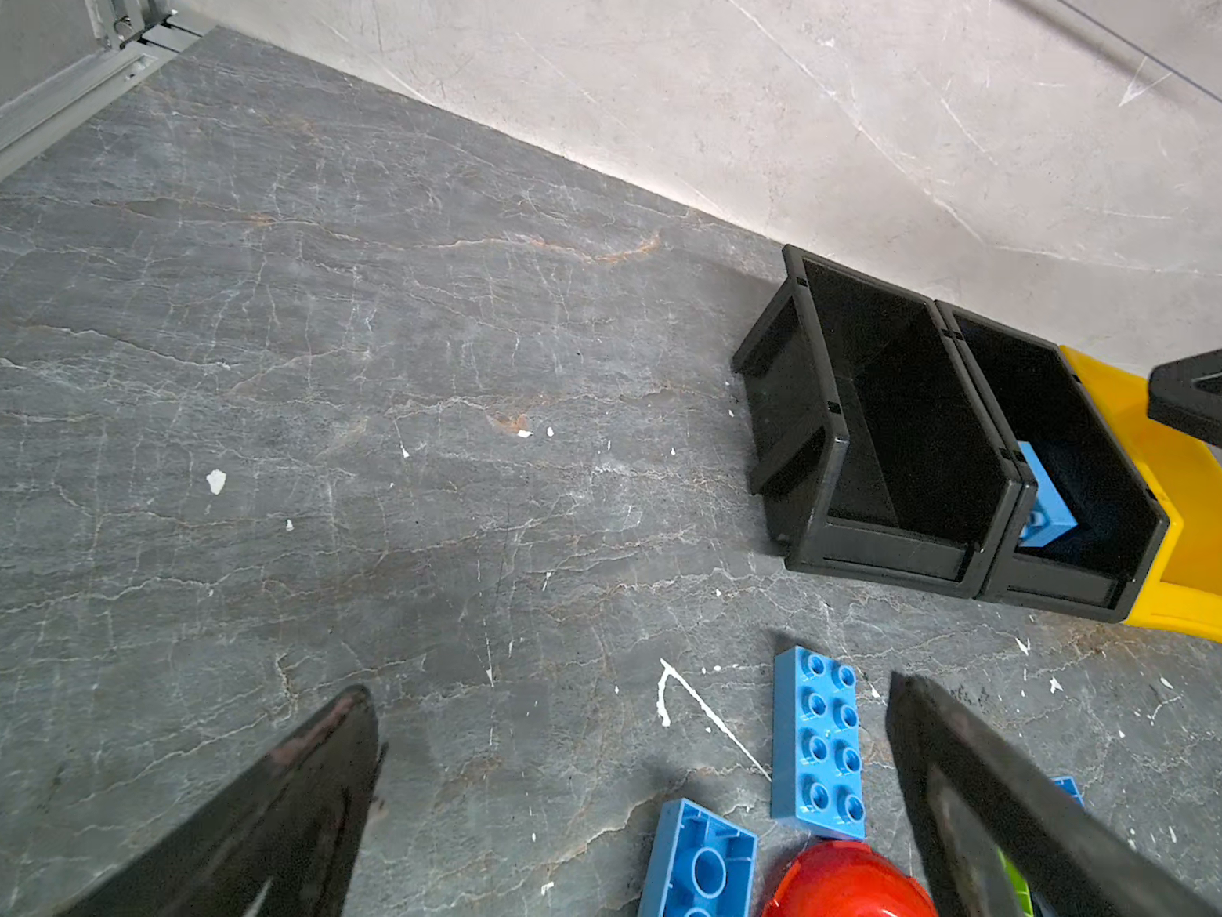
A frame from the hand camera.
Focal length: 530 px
Relative to the smooth yellow bin at pixel (1213, 575), is the studs-up blue brick at pixel (816, 715) on the left or the right in the image? Return JSON.
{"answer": "left"}
Which is it for the studs-up blue brick at pixel (816, 715) to reach the smooth yellow bin at pixel (1213, 575): farther from the camera, or closer to it? Return JSON.
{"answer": "farther"}
In the photo, compared with the smooth yellow bin at pixel (1213, 575), is the studs-up blue brick at pixel (816, 715) down or up? Return JSON.
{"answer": "down"}
From this view, does the studs-up blue brick at pixel (816, 715) appear wider than 3 inches? Return JSON.
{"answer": false}
